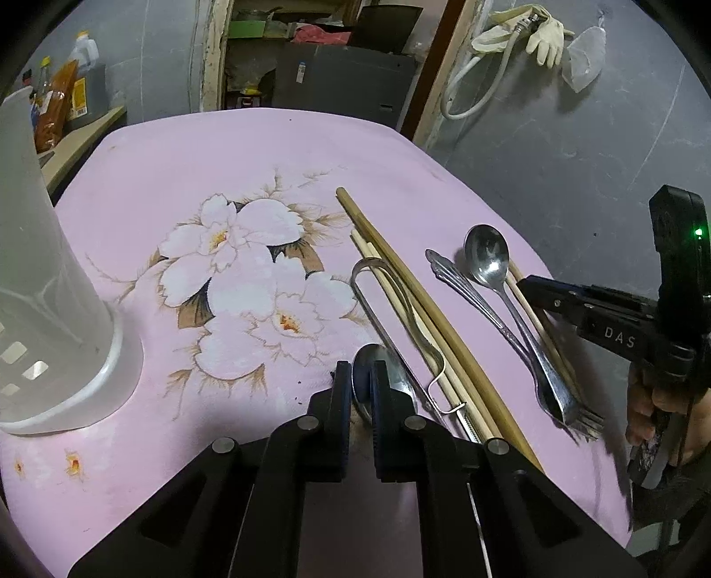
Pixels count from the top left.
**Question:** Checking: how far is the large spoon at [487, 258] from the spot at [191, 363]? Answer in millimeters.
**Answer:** Looks like 190 mm.

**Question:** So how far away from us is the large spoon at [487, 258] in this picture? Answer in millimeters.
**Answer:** It's 174 mm away.

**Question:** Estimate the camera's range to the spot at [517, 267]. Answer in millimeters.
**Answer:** 210 mm.

